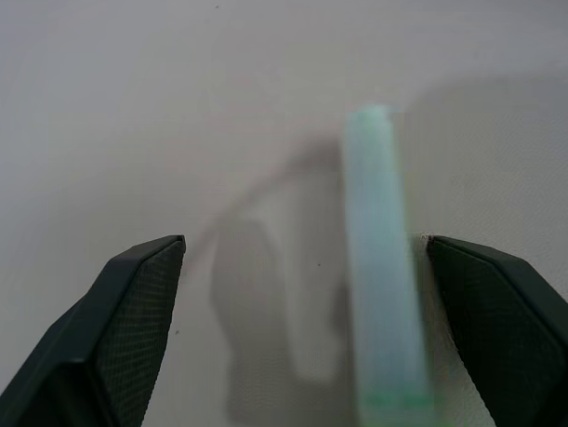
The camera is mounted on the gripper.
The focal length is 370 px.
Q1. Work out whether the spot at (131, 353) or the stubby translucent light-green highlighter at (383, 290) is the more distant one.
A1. The stubby translucent light-green highlighter at (383, 290)

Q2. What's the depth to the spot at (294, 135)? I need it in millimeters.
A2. About 121 mm

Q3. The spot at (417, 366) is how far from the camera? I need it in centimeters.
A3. About 8.2 cm

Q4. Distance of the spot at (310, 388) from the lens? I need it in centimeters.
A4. About 9.1 cm

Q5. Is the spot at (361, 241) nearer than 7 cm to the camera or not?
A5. No

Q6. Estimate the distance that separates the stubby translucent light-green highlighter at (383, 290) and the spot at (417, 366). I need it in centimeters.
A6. About 1.9 cm

